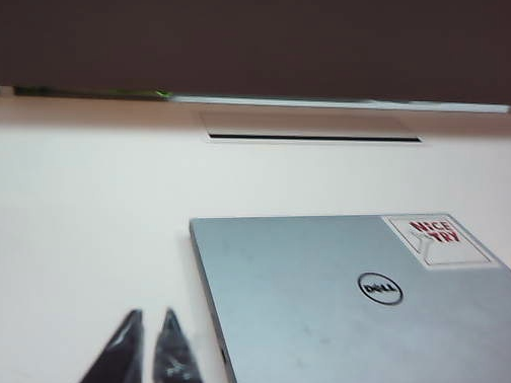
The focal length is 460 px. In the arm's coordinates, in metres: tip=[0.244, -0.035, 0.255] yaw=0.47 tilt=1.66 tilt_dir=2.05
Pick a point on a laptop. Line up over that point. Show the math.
Laptop: pixel (327, 300)
Where the gripper would land: below the picture
Error right in the picture ≈ 0.142 m
Error up in the picture ≈ 0.254 m
Picture right, in the arm's axes = (cos(yaw), sin(yaw)) = (cos(0.47), sin(0.47)) = (0.892, 0.453)
Picture up, in the arm's axes = (-sin(yaw), cos(yaw)) = (-0.453, 0.892)
Move = error right * picture right + error up * picture up = 0.142 * (0.892, 0.453) + 0.254 * (-0.453, 0.892) = (0.012, 0.291) m
Goal = tip + move = (0.244, -0.035) + (0.012, 0.291) = (0.256, 0.256) m
Length of the move = sqrt(0.012^2 + 0.291^2) = 0.291 m
Lined up already (within 0.02 m)? 0.291 >= 0.02, so no
